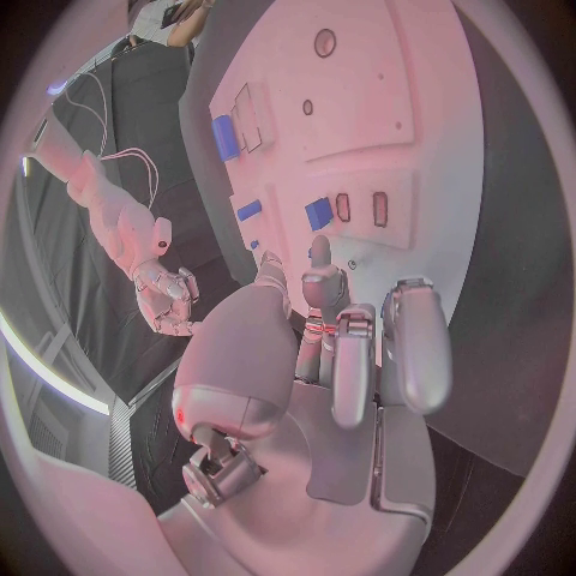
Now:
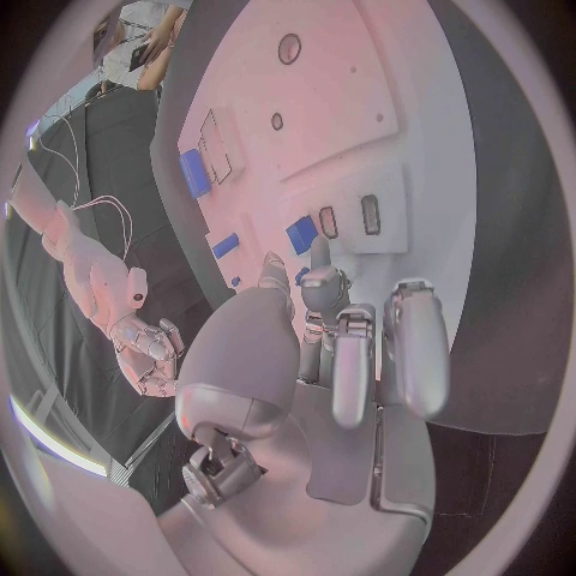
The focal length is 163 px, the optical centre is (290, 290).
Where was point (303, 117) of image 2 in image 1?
[330, 109]
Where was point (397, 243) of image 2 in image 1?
[400, 239]
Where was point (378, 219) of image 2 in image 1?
[386, 214]
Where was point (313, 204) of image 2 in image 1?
[332, 189]
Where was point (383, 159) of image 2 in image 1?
[398, 162]
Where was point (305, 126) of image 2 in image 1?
[332, 118]
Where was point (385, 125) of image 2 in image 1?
[403, 133]
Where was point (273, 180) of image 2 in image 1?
[298, 159]
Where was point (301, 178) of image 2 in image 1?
[324, 163]
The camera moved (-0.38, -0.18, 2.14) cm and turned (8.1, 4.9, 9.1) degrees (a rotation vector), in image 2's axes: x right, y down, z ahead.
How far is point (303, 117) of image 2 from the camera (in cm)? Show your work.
In image 1: (330, 109)
Lens distortion: too large to triangulate
Estimated depth ~ 9.8 cm
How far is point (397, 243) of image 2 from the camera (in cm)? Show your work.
In image 1: (400, 239)
Lens distortion: too large to triangulate
Estimated depth ~ 10.2 cm
